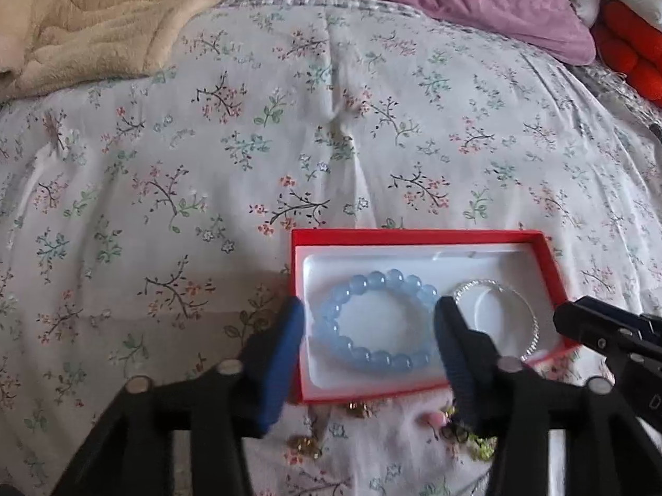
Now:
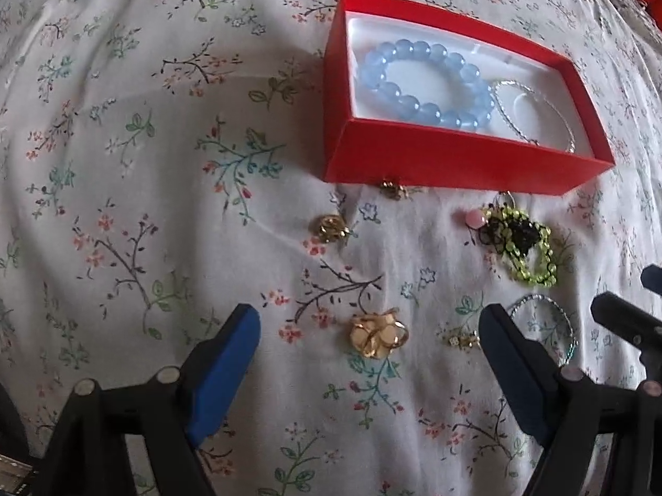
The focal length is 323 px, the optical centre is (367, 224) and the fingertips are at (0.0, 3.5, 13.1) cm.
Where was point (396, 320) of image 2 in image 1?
out of view
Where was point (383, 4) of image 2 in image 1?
[337, 236]
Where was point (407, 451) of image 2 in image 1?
out of view
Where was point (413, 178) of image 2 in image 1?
[377, 394]
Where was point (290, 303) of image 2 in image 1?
out of view
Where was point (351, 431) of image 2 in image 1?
out of view
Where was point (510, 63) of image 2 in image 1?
[475, 256]
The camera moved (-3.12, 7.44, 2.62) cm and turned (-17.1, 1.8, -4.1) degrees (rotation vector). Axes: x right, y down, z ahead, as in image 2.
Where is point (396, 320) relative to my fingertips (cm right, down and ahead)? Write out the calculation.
Same point in image 1: out of view, so can't triangulate
Depth by eye: about 15.7 cm
Right of the camera = (x - centre x) * depth / focal length = (396 - 367) * 15.7 / 323 = 1.4 cm
Down from the camera = (y - centre y) * depth / focal length = (320 - 224) * 15.7 / 323 = 4.7 cm
Offset = (right, down, depth) - fingertips = (1.4, 4.7, 15.7) - (0.0, 3.5, 13.1) = (1.4, 1.2, 2.6) cm
Between the fingers? no
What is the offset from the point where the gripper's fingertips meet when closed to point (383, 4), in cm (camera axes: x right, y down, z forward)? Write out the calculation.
Same point in image 1: (337, 236)
Lens distortion: too large to triangulate
Depth by eye: about 14.9 cm
Right of the camera: about 0.9 cm
Down from the camera: about -12.2 cm
Offset = (right, down, depth) - fingertips = (0.9, -12.2, 14.9) - (0.0, 3.5, 13.1) = (0.9, -15.7, 1.8) cm
Between the fingers? no
